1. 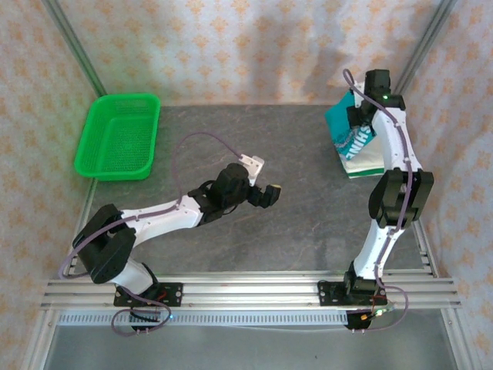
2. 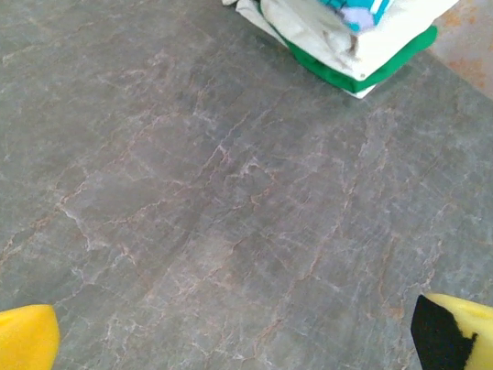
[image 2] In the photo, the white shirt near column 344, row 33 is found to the right of the gripper.
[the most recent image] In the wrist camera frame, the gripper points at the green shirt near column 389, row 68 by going up.
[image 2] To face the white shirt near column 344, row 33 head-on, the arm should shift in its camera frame up.
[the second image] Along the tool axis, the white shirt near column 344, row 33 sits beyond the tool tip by 12.2 in.
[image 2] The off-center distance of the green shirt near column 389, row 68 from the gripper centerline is 6.7 in right.
